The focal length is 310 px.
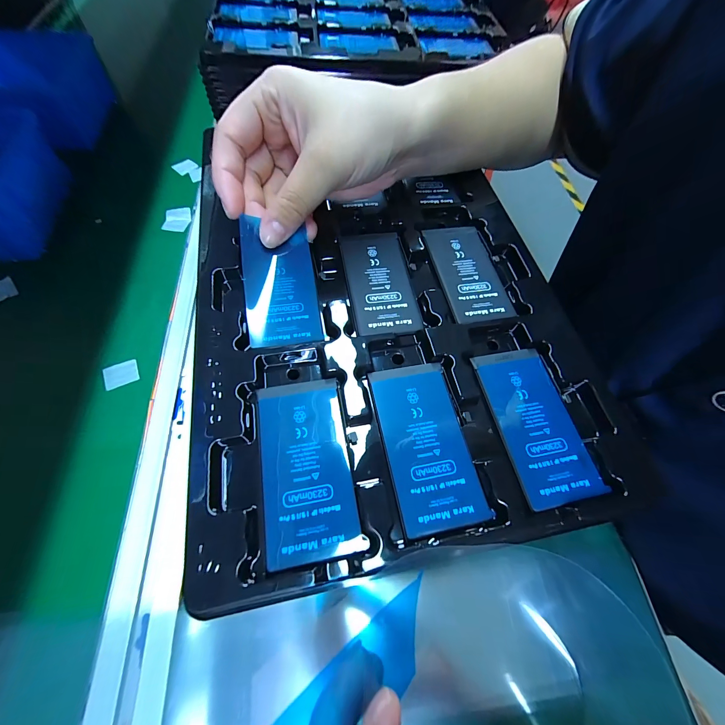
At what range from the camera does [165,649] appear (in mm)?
177

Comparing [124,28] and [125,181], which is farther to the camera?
[124,28]

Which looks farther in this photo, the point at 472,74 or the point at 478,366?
the point at 472,74

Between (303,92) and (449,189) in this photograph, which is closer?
(303,92)

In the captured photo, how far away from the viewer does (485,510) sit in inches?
5.90

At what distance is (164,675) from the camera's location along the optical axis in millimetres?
172

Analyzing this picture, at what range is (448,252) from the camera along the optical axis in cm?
22.7

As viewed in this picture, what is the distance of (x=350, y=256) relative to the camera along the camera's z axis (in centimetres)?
21.7

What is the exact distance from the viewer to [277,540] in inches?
5.45

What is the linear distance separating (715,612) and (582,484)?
0.400ft

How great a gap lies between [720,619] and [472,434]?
178 mm

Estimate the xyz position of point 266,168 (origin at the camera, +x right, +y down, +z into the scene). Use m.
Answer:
(-0.060, -0.121, 0.194)

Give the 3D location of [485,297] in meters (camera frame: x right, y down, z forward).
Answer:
(0.083, -0.044, 0.210)

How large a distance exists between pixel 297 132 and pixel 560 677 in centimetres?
35.2

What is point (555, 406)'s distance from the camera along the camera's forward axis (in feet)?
0.58

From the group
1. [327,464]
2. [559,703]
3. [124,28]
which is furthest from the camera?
[124,28]

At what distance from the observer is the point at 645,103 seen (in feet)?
0.59

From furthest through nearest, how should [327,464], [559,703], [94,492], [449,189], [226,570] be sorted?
[449,189]
[94,492]
[559,703]
[327,464]
[226,570]

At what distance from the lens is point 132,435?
0.23m

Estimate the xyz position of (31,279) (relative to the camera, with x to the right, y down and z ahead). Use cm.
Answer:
(-31.3, -7.9, 29.4)

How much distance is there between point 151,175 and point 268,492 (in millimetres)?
591

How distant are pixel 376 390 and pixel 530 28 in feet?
3.81

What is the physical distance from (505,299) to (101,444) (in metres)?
0.30
